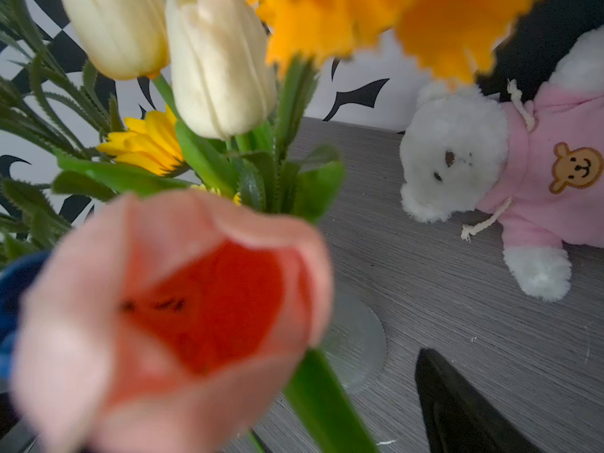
- the white teddy bear sideways correction (m; count left as positive): -0.217
- fingertips to the white teddy bear along approach axis (m): 0.159
- the white teddy bear height off gripper centerline, wrist view (m; positive means down): -0.005
